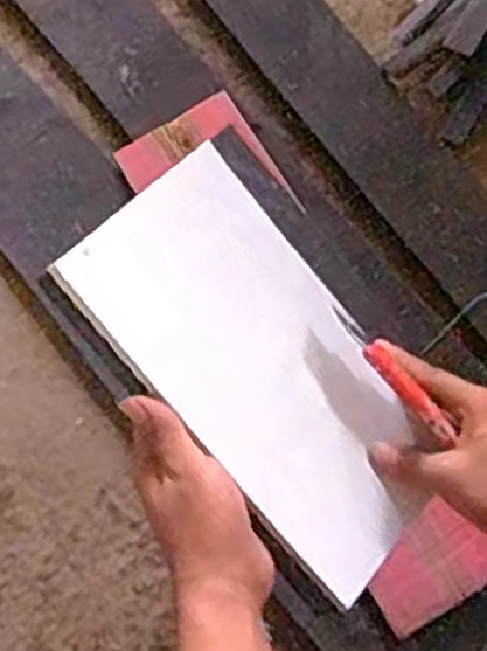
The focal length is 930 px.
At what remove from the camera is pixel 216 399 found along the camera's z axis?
57.9 cm

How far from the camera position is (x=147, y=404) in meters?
0.569

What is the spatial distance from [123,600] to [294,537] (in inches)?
9.78

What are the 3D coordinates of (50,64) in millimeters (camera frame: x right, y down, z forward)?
(-196, -265, 926)

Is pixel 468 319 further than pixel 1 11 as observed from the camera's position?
No

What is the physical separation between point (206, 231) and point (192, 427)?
0.122 metres

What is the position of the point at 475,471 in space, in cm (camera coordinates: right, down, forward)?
(13.6, 8.4, 55.4)

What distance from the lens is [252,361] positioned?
1.936ft

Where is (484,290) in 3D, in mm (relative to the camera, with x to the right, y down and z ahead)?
(213, -32, 817)

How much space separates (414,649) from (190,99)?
1.715 feet

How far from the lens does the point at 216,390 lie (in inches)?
22.82

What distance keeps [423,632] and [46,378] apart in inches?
14.72

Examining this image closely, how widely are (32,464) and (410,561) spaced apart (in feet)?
1.063

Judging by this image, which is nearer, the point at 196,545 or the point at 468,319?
the point at 196,545

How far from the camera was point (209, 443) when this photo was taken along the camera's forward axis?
1.875ft

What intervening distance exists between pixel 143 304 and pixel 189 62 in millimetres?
419

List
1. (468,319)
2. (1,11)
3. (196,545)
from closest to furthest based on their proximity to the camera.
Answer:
(196,545) < (468,319) < (1,11)

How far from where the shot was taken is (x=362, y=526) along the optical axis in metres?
0.601

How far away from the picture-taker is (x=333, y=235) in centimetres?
84.4

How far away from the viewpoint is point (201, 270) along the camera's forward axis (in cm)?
58.9

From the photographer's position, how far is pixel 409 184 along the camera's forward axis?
0.845 metres

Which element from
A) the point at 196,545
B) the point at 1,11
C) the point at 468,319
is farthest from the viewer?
the point at 1,11
